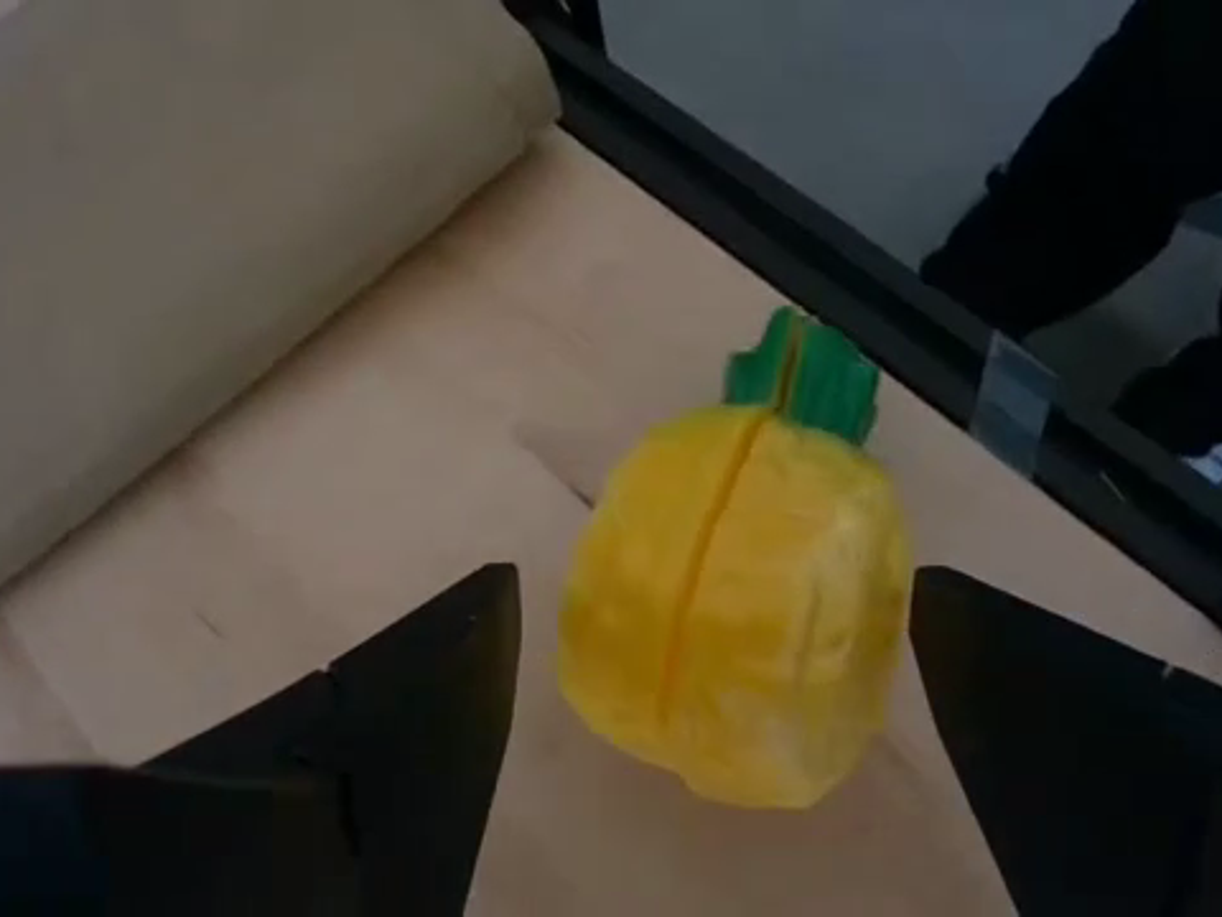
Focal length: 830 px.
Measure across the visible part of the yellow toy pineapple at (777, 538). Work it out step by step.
Real size ≈ 7.0 cm
Edge pixels: (664, 767), (867, 359)
Size in the image = sqrt((867 - 664)^2 + (767 - 359)^2) = 456 px
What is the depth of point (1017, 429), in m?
0.148
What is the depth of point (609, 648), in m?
0.110
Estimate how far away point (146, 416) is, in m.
0.159
